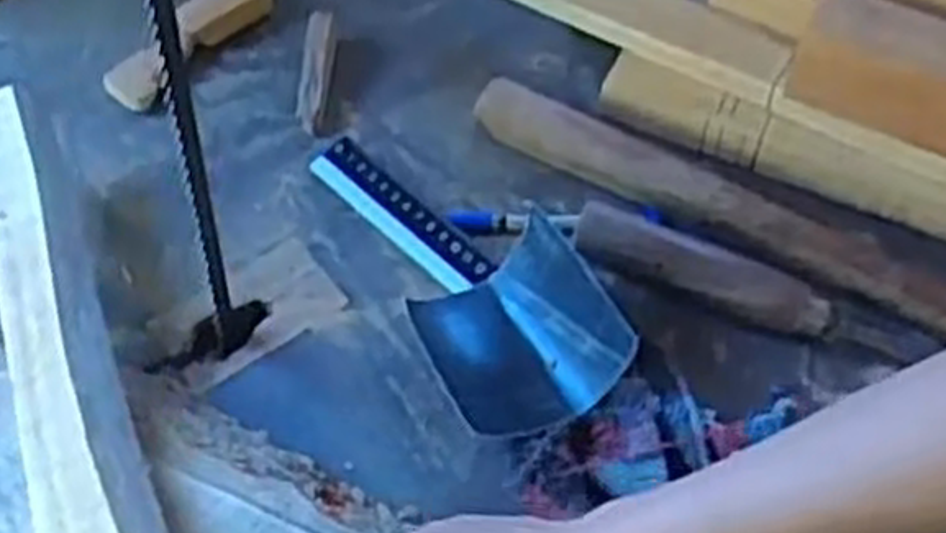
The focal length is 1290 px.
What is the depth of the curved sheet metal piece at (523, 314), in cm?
66.8
